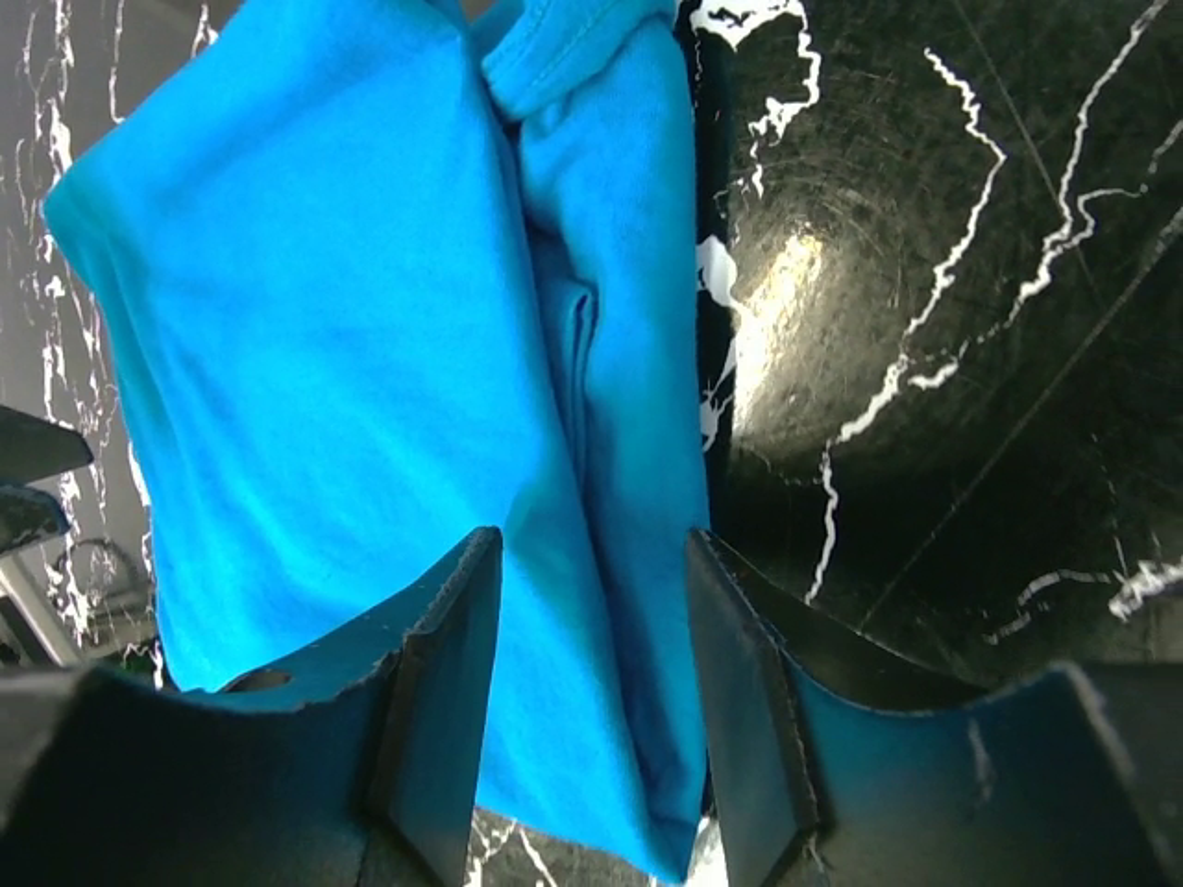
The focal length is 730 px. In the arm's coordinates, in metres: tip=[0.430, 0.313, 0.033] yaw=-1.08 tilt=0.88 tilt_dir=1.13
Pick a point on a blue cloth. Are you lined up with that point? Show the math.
Blue cloth: at (400, 324)
Where the gripper would land if lowered vertically: (593, 544)
Gap right in the picture: about -0.050 m
Gap up in the picture: about 0.044 m
Picture right, in the arm's axes = (cos(yaw), sin(yaw)) = (cos(-1.08), sin(-1.08)) = (0.471, -0.882)
Picture up, in the arm's axes = (-sin(yaw), cos(yaw)) = (0.882, 0.471)
Move = gap right * picture right + gap up * picture up = -0.050 * (0.471, -0.882) + 0.044 * (0.882, 0.471) = (0.015, 0.065) m
Goal = tip + move = (0.430, 0.313) + (0.015, 0.065) = (0.445, 0.378) m
Distance to move = sqrt(0.015^2 + 0.065^2) = 0.067 m
Lined up (within 0.02 m)? 0.067 >= 0.02, so no
